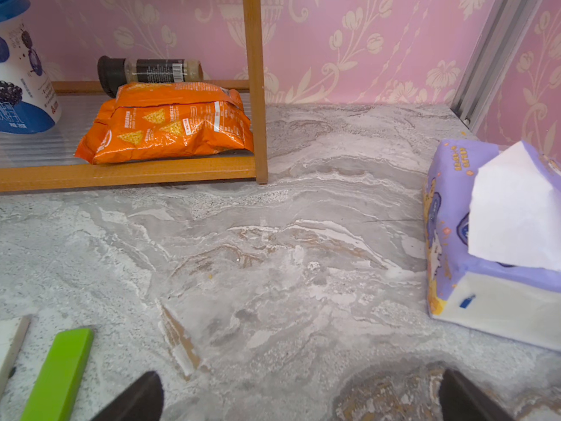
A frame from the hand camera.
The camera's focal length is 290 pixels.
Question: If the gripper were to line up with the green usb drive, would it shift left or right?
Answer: Left

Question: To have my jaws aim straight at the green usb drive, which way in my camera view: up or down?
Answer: Down

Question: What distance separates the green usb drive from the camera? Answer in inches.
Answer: 5.7 inches

